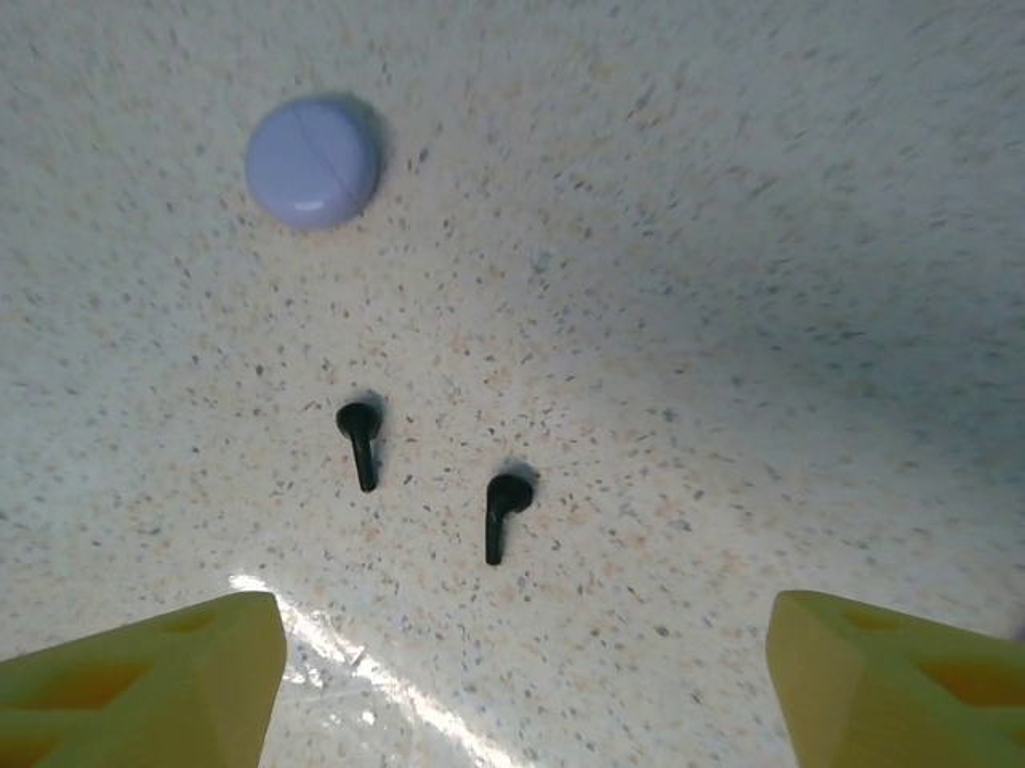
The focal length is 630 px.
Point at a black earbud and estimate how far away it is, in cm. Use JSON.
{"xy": [364, 440], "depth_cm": 22.5}
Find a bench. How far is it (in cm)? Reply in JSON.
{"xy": [721, 240], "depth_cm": 22.6}
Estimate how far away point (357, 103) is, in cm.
24.9
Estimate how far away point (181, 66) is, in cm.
26.1
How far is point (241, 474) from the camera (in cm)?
23.9
